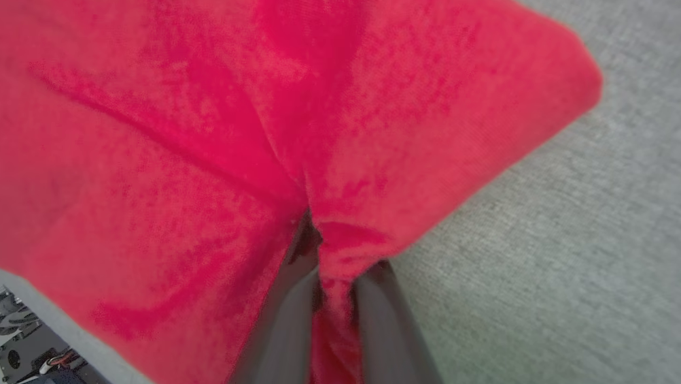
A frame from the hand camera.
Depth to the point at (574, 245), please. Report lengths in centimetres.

8.7 cm

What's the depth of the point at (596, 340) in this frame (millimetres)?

89 mm

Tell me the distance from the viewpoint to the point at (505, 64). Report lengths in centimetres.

8.1 cm

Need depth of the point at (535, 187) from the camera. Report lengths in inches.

3.5 in

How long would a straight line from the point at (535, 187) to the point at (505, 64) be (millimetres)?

32 mm

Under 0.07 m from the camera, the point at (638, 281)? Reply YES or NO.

NO

